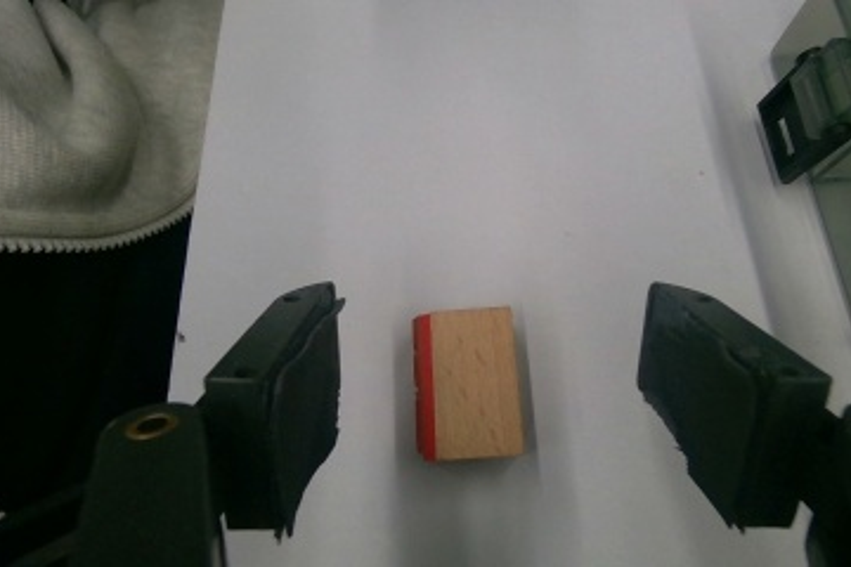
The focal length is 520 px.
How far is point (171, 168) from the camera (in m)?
0.244
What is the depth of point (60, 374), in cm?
18.0
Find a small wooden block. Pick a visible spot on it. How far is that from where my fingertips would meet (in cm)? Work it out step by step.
Where the fingertips would meet: pixel (488, 313), depth ≈ 11.2 cm
Small wooden block: pixel (464, 339), depth ≈ 12.5 cm
Forward = object depth - fingertip depth = 12.5 - 11.2 = 1.3 cm
Right of the fingertips ≈ -0.5 cm
Down from the fingertips ≈ 0.7 cm
Total distance = √(forward² + right² + down²) = √(1.3² + (-0.5)² + 0.7²) = 1.6 cm
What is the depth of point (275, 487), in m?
0.068
